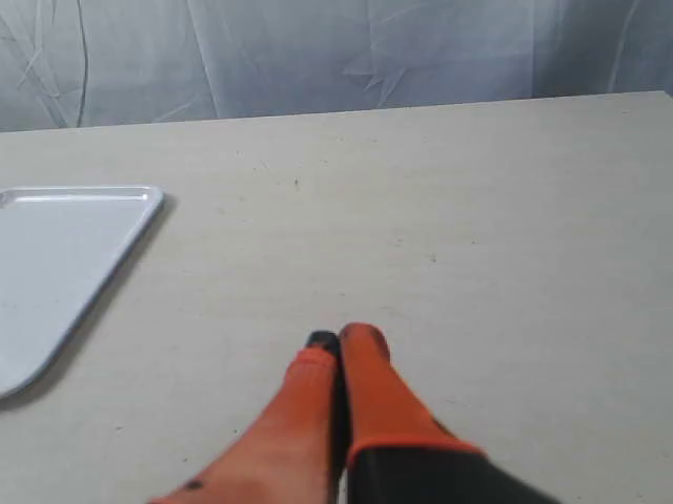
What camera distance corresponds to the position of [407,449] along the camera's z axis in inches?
2.78

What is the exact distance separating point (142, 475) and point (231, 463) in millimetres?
255

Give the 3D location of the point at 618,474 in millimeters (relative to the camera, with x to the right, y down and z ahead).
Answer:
(143, 123, 264)

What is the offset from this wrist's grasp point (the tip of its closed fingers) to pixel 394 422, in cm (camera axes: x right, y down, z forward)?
(0.7, -0.5, -4.2)

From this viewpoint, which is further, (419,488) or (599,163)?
(599,163)

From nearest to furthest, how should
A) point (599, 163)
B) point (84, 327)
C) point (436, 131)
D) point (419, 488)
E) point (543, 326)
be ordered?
1. point (419, 488)
2. point (543, 326)
3. point (84, 327)
4. point (599, 163)
5. point (436, 131)

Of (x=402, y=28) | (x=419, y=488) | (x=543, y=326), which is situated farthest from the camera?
(x=402, y=28)

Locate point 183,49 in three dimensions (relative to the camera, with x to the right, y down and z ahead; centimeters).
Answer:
(-22.8, -27.3, 78.4)

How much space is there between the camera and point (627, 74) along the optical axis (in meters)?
0.742

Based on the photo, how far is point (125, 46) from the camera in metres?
0.790

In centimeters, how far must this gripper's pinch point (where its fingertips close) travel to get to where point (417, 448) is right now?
5.0

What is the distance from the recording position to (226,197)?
0.515 metres

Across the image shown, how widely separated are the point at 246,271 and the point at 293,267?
38mm

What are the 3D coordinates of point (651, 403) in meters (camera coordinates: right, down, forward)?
(0.178, 0.097, 0.294)

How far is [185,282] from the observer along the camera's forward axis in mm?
413

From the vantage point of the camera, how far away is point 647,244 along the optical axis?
1.324 feet

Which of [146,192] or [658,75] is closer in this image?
[146,192]

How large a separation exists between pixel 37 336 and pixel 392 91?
0.584m

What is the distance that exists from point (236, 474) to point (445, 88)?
0.771 m

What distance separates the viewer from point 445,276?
0.393 m

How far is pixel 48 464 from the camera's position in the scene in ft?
0.963

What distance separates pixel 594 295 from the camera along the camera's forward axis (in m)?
0.365

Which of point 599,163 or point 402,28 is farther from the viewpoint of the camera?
point 402,28

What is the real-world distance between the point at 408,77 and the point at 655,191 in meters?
0.405

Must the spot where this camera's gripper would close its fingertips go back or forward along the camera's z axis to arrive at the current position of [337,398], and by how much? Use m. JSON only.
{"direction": "back", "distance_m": 0.021}

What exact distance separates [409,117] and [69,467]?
498 mm

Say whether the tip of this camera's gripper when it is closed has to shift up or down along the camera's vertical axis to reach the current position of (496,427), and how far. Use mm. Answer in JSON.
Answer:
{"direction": "down", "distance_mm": 76}
